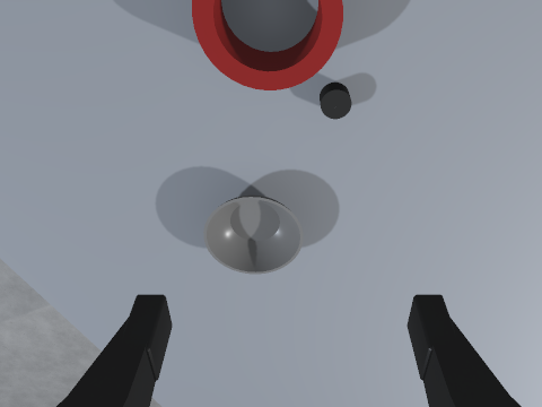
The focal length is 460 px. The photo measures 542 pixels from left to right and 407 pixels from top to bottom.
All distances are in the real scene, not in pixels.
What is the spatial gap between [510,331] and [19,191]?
598 millimetres

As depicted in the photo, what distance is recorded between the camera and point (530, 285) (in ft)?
1.735

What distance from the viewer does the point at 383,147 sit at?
0.430m

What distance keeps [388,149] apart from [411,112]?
1.63 inches

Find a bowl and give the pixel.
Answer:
[253,234]

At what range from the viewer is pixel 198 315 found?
22.55 inches

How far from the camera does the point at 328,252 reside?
0.508 metres

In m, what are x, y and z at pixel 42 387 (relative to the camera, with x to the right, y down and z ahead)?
(-0.847, 0.681, 1.754)

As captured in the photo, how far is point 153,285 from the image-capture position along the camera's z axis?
0.544 meters

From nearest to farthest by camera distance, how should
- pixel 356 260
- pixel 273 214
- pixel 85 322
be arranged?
1. pixel 273 214
2. pixel 356 260
3. pixel 85 322

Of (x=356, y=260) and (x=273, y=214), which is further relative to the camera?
(x=356, y=260)

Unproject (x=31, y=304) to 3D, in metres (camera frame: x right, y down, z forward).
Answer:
(-0.756, 0.319, 1.494)

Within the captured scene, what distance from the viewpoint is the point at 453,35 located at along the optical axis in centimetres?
36.8

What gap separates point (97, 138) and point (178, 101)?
88 mm

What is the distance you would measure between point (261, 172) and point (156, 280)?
0.194m

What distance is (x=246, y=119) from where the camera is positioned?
41.8cm

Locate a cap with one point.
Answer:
(334, 101)

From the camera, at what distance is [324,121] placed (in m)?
0.417
